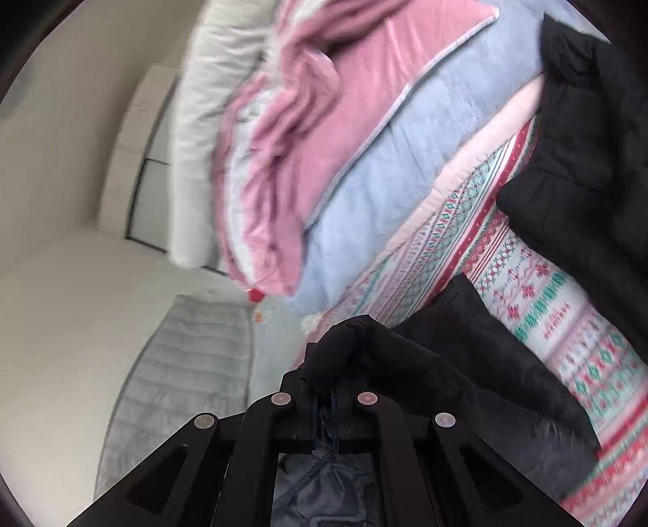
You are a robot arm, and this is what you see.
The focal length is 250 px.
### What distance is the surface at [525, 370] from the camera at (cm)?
about 15.7 cm

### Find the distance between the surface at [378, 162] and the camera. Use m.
about 0.327 m

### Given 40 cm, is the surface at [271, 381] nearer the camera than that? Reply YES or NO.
NO

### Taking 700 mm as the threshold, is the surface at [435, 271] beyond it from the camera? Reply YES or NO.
NO

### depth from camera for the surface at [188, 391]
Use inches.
about 40.5 in

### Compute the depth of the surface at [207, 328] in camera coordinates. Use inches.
about 58.4 in

